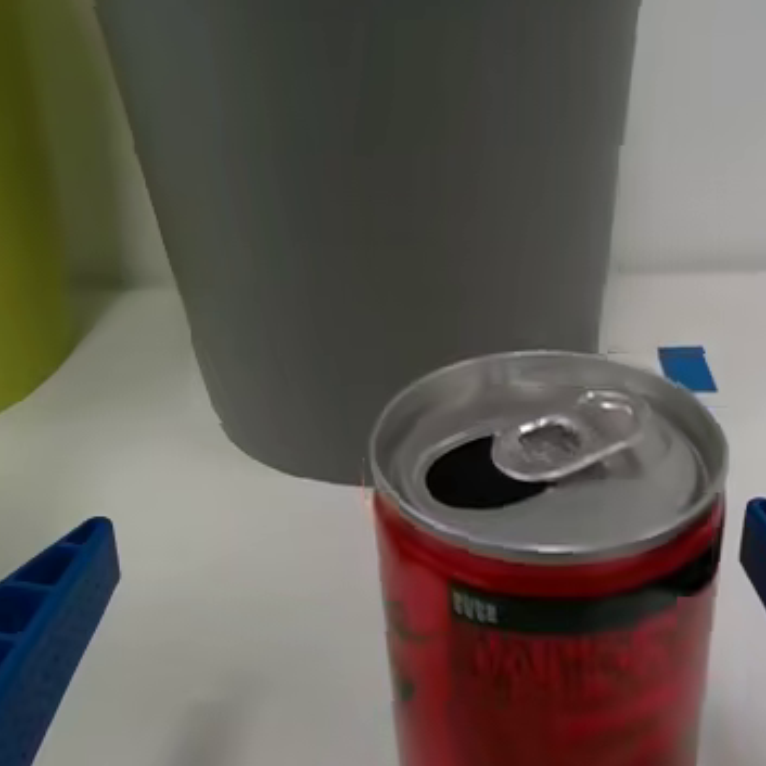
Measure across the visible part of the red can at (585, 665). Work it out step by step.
True span ≈ 4.7 cm
Endpoints: (391, 665), (706, 665)
Apparent span = 706 - 391 = 315 px
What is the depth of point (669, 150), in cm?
42.9
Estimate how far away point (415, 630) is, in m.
0.120
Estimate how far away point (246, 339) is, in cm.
27.9
